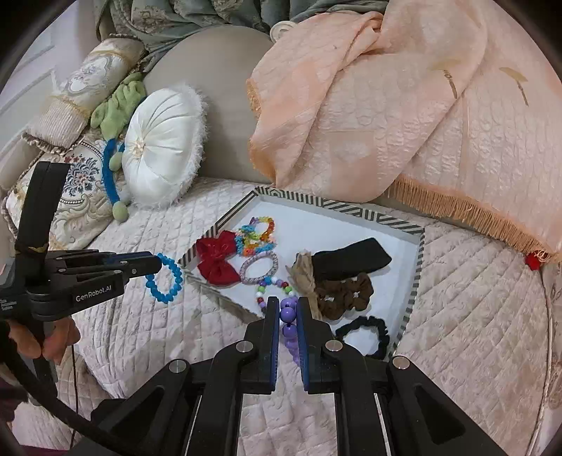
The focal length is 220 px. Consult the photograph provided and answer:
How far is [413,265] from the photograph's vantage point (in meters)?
0.278

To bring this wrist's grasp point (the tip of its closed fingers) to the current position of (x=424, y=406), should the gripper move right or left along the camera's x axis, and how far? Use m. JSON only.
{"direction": "right", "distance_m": 0.046}

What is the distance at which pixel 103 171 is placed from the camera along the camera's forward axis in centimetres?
52.9

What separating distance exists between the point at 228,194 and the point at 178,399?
51.8 centimetres

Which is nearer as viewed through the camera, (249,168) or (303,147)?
(303,147)

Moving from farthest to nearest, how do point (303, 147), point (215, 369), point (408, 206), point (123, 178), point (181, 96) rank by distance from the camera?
point (123, 178) > point (181, 96) > point (303, 147) > point (408, 206) > point (215, 369)

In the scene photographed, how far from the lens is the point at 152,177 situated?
0.475 metres

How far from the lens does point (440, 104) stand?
0.660ft

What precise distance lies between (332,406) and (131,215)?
0.722 m

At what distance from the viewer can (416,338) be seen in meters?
0.210

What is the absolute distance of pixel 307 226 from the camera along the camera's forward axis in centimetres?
37.5

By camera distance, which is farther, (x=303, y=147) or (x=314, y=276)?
(x=303, y=147)

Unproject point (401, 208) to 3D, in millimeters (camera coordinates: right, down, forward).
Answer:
(223, -76, 361)

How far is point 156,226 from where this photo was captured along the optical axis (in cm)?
48.3

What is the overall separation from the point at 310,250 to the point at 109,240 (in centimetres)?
59.6

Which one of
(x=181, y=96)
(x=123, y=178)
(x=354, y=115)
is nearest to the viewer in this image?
(x=354, y=115)

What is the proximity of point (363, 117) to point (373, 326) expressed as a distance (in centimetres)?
32.2

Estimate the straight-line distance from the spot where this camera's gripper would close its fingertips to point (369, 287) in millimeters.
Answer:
145

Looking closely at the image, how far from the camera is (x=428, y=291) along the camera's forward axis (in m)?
0.248

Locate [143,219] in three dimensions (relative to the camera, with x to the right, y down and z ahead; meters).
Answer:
(-0.394, -0.084, 0.522)

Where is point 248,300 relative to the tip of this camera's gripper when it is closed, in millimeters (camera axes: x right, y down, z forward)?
(-49, 35, 163)

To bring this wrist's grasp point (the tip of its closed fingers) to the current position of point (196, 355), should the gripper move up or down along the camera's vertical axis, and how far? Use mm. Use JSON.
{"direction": "down", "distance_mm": 103}

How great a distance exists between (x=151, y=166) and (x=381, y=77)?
1.857 ft

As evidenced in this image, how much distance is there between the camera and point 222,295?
0.876 feet

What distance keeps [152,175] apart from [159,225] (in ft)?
0.453

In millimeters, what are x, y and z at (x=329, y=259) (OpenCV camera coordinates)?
(62, 13, 282)

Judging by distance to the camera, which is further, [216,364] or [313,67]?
[313,67]
